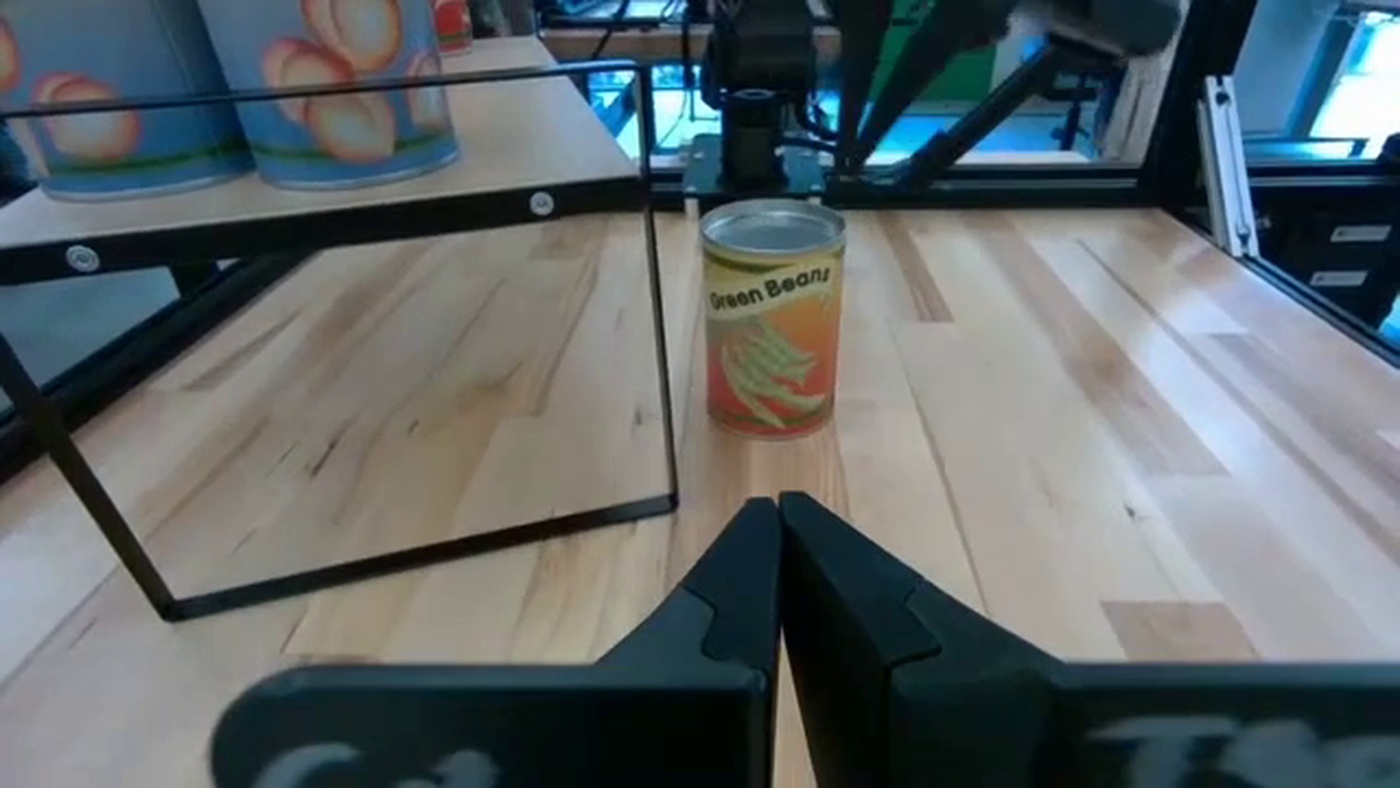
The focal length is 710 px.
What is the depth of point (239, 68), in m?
0.211
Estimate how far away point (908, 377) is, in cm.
40.0
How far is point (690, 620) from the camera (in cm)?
6.6
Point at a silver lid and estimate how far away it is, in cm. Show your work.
Pixel: (779, 228)
Edge pixels: (701, 227), (843, 227)
Apparent span = 843 − 701 = 142 px
Actual span ≈ 6.3 cm
Distance = focal length × actual span ÷ apparent span = 710 × 6.3 ÷ 142 = 31.5 cm
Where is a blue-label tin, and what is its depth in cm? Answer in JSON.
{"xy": [90, 51], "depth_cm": 20.3}
